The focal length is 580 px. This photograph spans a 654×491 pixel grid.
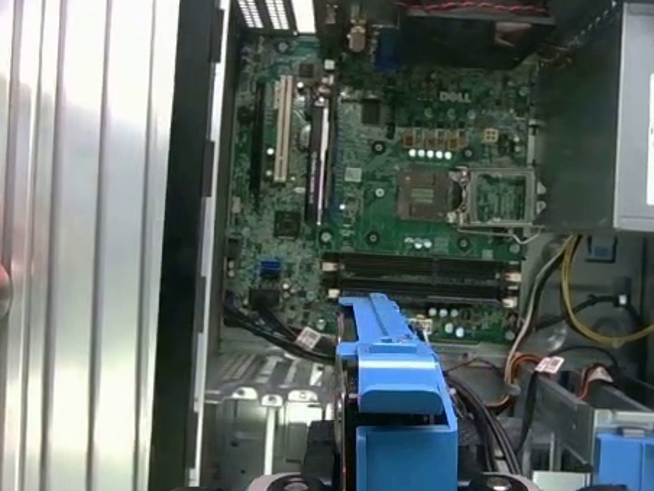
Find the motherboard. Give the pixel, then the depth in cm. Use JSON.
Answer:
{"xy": [397, 183], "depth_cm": 47.0}

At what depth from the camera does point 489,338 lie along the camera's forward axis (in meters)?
0.472

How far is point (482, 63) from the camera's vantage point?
1.326 feet

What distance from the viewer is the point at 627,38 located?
0.328m

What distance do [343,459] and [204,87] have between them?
24.5cm

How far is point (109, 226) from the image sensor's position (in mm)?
498

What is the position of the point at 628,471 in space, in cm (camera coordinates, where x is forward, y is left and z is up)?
(31.8, -17.0, -12.7)

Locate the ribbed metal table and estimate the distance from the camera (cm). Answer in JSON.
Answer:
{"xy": [65, 162], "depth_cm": 49.8}

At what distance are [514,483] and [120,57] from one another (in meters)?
0.486

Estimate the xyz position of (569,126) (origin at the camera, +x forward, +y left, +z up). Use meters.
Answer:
(0.405, -0.175, 0.086)

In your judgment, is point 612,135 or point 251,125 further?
point 251,125

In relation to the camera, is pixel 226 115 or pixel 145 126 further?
pixel 145 126

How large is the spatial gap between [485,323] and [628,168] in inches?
7.31

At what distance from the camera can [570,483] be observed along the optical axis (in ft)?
1.073

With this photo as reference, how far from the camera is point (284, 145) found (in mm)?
459

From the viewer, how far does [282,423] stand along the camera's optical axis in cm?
34.6

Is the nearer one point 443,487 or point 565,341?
point 443,487

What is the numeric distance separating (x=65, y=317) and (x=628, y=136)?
45.3 cm

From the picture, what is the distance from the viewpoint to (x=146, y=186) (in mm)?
497
